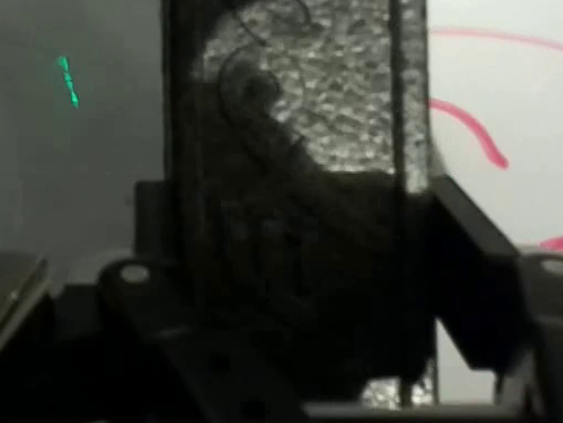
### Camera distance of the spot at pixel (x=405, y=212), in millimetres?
157 millimeters or so.

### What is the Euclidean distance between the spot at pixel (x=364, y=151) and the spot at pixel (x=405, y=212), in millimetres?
Straight line: 14 millimeters.

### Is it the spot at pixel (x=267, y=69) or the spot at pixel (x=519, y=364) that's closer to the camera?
The spot at pixel (x=519, y=364) sits closer.

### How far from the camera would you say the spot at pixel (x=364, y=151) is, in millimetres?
I'd estimate 157 millimeters.

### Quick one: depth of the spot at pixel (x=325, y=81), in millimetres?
The spot at pixel (x=325, y=81) sits about 156 millimeters away.

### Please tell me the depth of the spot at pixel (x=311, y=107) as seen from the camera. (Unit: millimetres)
The depth is 155 millimeters.

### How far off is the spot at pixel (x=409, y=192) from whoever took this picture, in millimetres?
157 millimeters.

